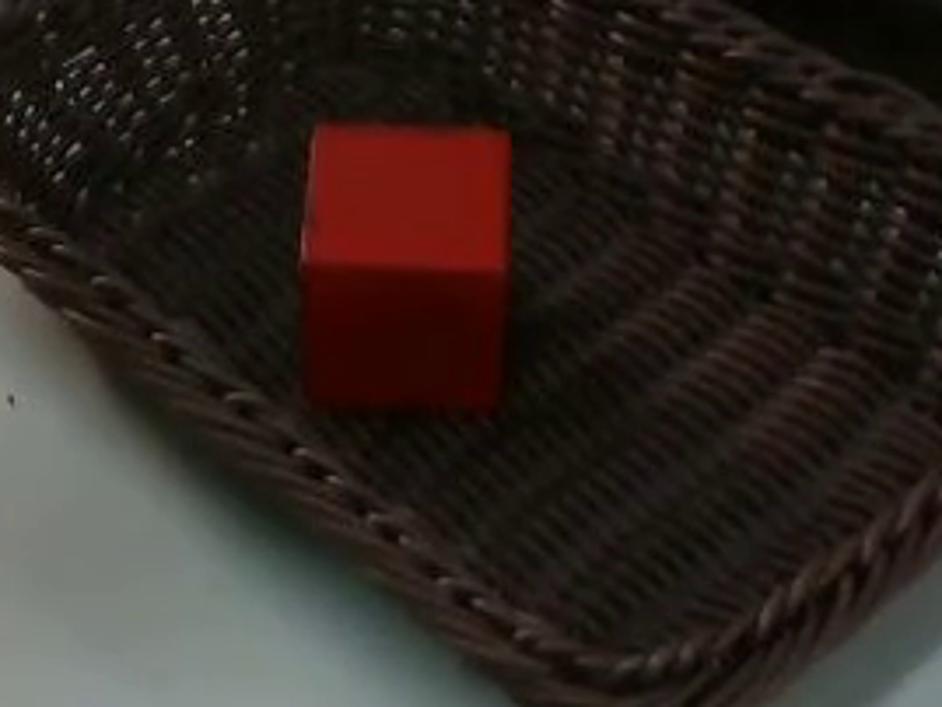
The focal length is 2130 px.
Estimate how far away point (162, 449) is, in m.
0.542
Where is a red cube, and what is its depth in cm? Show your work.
Position in the image: (407, 218)
Edges: (399, 407), (410, 127)
Apparent size = √((410 − 399)² + (407 − 127)²) = 280 px
True size ≈ 6.8 cm
Depth = focal length × true size ÷ apparent size = 2130 × 6.8 ÷ 280 = 51.7 cm
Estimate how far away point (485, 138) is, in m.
0.516
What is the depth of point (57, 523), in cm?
52.7
